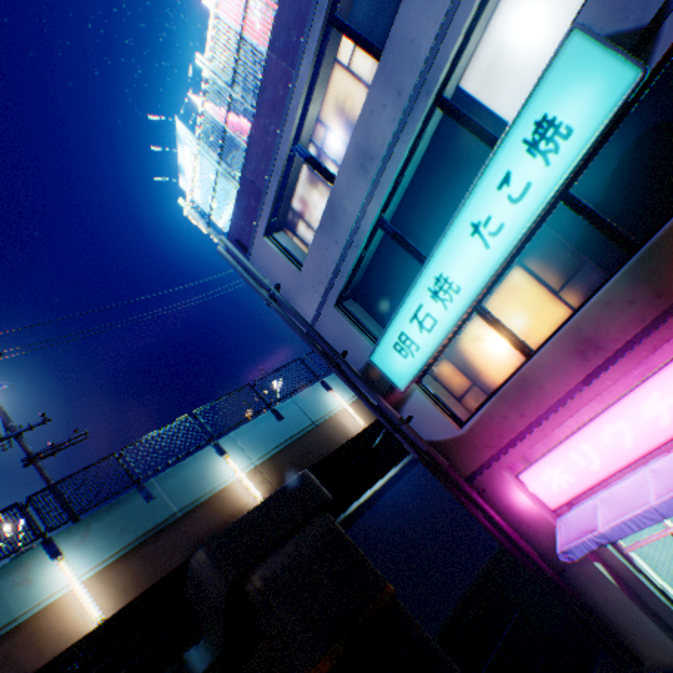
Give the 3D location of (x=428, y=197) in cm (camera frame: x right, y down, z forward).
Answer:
(202, -300, 1070)

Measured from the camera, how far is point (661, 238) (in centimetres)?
746

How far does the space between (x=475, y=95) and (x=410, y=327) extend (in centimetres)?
480

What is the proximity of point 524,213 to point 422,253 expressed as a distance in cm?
294

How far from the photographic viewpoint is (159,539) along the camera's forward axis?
1260cm

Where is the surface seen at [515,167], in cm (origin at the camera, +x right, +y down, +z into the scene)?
(313, -290, 853)

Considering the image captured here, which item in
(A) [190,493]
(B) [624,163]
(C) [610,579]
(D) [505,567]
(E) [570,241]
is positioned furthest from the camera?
(D) [505,567]

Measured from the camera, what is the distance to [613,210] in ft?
27.5

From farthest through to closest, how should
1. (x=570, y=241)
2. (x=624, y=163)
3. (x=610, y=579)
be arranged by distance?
(x=610, y=579)
(x=570, y=241)
(x=624, y=163)

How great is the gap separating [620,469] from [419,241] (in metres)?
6.43

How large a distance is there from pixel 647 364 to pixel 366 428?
35.6 feet

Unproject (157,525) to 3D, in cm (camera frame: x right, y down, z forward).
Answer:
(-498, 530, 1281)

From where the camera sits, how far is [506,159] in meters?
8.59

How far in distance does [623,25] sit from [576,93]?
93 cm

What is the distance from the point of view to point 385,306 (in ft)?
41.2

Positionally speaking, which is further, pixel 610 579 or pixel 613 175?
pixel 610 579

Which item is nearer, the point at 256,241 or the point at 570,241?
the point at 570,241

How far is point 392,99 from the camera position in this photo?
9.80 meters

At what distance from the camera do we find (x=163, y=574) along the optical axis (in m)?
12.0

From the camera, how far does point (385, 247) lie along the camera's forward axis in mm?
11927

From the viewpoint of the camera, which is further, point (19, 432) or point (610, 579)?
point (19, 432)

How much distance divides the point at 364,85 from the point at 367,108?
953 millimetres

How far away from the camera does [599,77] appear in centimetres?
734
